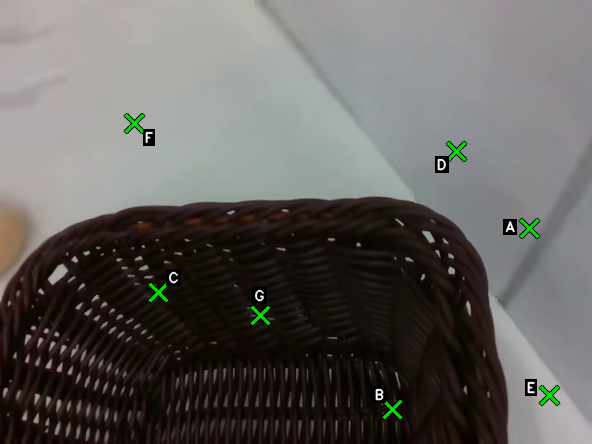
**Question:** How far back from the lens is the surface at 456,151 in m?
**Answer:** I'd estimate 0.341 m.

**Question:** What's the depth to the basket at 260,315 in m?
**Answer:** I'd say 0.309 m.

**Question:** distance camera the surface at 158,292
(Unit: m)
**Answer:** 0.294 m, roughly.

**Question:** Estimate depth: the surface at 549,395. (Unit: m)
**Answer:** About 0.330 m.

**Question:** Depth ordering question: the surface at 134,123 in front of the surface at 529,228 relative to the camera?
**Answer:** No

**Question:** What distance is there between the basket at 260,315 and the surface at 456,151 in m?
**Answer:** Around 0.154 m, point to point.

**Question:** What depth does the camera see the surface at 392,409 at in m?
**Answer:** 0.304 m.

